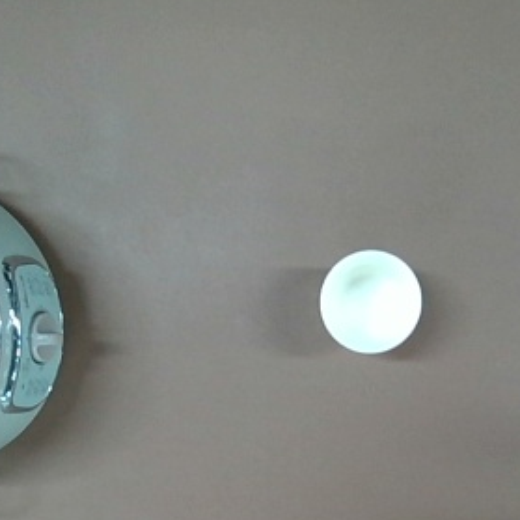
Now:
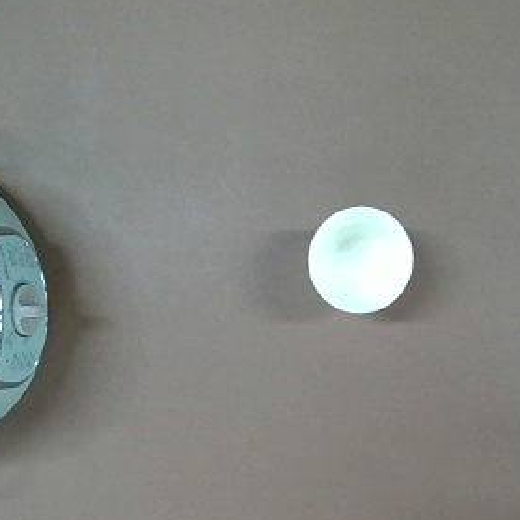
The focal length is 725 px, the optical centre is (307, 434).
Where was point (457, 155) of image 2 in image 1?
[466, 201]
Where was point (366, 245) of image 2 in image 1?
[375, 284]
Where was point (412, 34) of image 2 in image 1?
[427, 84]
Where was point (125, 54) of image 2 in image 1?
[148, 92]
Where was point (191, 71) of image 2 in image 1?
[211, 111]
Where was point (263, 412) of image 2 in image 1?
[269, 443]
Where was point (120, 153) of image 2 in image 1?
[138, 187]
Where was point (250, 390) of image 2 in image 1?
[257, 420]
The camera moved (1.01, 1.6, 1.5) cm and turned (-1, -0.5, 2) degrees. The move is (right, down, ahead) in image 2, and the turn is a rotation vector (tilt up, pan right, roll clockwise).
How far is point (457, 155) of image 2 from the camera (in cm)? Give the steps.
Same point in image 1: (466, 201)
Lens distortion: small
Corrected for the turn = (466, 201) rotated by (1, 0.5, -2) degrees = (465, 181)
Disparity in y = 181 − 155 = 26 px
Pixels from centre = 181 − 434 = -253 px
Depth = (focal length × move down − pixels from centre × move ahead) / disparity = (725 × 1.6 − (-253) × 1.5) / 26 = (1160 − (-379.5)) / 26 = 1539.5 / 26 = 59.2 cm
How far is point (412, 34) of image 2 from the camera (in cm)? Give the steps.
Same point in image 1: (427, 84)
Lens distortion: small
Corrected for the turn = (427, 84) rotated by (1, 0.5, -2) degrees = (422, 64)
Disparity in y = 64 − 34 = 30 px
Pixels from centre = 64 − 434 = -370 px
Depth = (focal length × move down − pixels from centre × move ahead) / disparity = (725 × 1.6 − (-370) × 1.5) / 30 = (1160 − (-555)) / 30 = 1715 / 30 = 57.2 cm
